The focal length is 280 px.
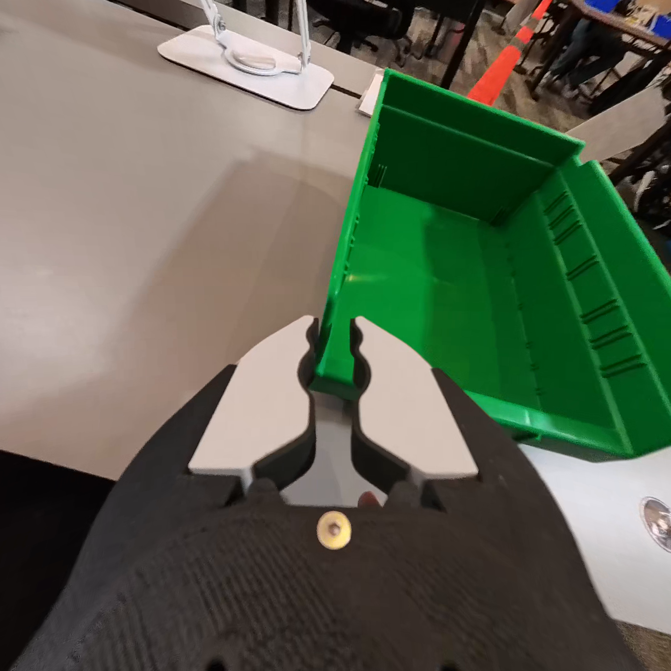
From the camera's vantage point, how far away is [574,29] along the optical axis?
3.027 meters

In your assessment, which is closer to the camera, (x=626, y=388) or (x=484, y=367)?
(x=626, y=388)

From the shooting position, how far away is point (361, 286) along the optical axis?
0.842 ft

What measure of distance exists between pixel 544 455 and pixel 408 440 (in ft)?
0.695

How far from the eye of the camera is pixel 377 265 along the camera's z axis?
27.6 cm

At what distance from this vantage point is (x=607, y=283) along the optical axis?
20.9 cm

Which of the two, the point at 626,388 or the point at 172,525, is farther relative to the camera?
the point at 626,388

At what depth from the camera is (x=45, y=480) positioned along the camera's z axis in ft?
0.544

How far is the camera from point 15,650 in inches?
6.23

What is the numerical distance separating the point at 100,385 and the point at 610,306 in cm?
34.6

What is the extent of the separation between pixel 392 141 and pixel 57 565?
44.4 centimetres

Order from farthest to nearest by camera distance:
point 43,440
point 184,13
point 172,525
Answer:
1. point 184,13
2. point 43,440
3. point 172,525

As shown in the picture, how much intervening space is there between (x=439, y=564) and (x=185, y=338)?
0.199 meters

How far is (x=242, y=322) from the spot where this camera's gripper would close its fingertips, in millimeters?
99

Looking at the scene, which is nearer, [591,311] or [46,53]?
[591,311]

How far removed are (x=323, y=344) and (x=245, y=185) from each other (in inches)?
9.27

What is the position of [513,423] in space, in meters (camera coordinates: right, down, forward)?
(0.100, 0.049, 0.157)

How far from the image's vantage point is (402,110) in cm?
28.1

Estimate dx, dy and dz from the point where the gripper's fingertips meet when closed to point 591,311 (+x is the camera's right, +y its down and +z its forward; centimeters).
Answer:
(19.4, -1.1, 6.8)

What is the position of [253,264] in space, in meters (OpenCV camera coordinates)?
(-0.071, -0.062, 0.245)

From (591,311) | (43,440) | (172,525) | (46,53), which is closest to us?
(172,525)

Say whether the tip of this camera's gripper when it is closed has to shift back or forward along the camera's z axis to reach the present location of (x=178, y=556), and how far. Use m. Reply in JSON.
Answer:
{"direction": "back", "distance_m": 0.099}

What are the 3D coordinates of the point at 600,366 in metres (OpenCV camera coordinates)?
(0.185, 0.022, 0.197)

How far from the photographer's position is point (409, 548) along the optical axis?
4.8 centimetres

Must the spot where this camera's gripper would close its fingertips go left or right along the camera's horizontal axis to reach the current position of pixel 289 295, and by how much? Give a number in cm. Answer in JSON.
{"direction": "left", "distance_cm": 3.8}

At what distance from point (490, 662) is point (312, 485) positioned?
0.146m

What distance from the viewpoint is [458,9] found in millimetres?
1279
